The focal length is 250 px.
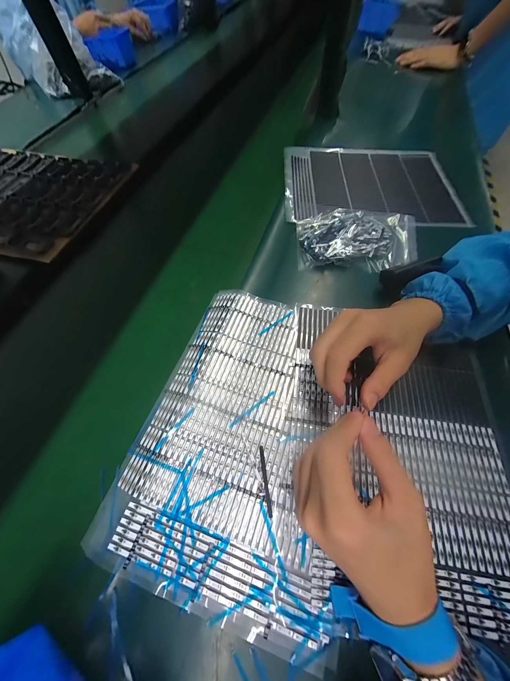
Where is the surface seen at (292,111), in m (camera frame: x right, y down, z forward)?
(0.096, -0.577, 0.619)

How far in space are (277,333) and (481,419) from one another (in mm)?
244

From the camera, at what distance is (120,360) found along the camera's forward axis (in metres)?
0.533

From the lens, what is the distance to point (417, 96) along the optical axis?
0.744m

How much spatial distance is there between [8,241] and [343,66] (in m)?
0.715

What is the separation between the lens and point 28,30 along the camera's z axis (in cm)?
64.9

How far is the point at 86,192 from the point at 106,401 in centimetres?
41.8

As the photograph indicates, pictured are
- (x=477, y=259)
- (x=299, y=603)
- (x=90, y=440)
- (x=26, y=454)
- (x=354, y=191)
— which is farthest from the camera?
(x=354, y=191)

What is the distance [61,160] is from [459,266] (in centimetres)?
79.0

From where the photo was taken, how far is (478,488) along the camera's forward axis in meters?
0.240

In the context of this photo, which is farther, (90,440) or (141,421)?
(141,421)

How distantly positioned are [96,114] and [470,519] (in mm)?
1135

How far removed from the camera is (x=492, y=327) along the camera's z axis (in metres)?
0.290

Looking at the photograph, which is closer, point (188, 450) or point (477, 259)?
point (188, 450)

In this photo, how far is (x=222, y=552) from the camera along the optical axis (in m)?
0.215

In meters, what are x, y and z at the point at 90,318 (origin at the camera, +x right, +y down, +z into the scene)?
(-0.351, -0.047, 0.521)

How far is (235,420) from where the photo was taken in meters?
0.267

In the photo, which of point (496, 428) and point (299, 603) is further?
point (496, 428)

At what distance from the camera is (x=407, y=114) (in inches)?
29.54

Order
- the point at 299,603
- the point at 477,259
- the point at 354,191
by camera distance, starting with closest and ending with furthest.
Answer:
the point at 299,603
the point at 477,259
the point at 354,191

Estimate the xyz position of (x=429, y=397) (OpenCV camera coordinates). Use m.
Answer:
(0.201, 0.065, 0.282)

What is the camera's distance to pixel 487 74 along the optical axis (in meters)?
0.735

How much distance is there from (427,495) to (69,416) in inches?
21.91
